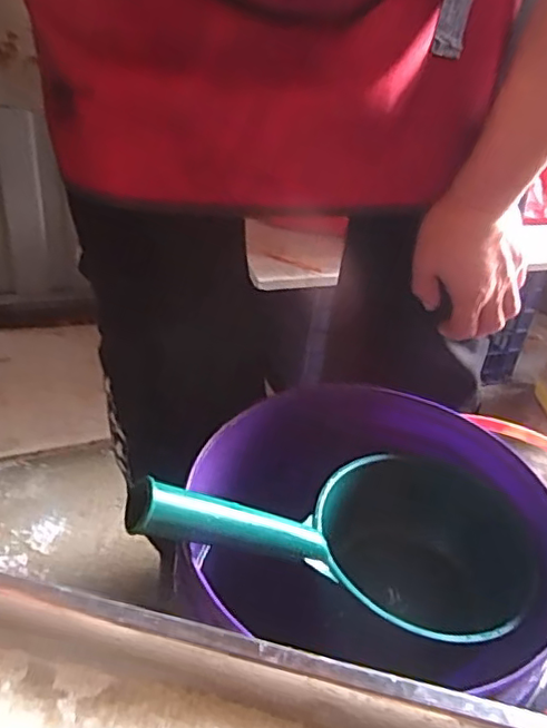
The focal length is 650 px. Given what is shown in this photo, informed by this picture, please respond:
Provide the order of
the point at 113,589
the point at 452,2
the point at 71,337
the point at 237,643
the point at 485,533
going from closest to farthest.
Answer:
the point at 237,643 < the point at 452,2 < the point at 485,533 < the point at 113,589 < the point at 71,337

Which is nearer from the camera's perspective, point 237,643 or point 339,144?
point 237,643

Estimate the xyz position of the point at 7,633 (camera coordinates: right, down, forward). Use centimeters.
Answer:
(-14.7, 15.0, 36.9)

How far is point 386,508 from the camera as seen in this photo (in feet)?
2.133

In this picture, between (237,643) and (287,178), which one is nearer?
(237,643)

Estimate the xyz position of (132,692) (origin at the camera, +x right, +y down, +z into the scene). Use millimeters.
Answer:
(-74, 174, 349)

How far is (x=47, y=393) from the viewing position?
1104mm

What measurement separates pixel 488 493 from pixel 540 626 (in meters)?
0.141

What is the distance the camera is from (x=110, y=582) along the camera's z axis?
83.1cm

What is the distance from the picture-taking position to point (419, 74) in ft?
1.505

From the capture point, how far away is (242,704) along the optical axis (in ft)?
1.125

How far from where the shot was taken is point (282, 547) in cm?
47.9

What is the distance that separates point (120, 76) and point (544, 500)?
442 millimetres

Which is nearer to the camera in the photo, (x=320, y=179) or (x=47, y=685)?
(x=47, y=685)

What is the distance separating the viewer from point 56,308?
1268mm

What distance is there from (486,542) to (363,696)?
0.941 ft

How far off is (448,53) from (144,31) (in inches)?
7.96

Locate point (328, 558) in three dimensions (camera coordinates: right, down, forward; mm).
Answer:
(41, 144, 479)

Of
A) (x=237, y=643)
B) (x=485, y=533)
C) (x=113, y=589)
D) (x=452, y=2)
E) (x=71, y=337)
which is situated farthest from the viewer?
(x=71, y=337)

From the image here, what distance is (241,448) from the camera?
1.829 ft

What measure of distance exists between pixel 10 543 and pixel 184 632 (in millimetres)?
600

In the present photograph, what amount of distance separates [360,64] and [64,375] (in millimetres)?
872

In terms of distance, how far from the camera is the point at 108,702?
342 millimetres
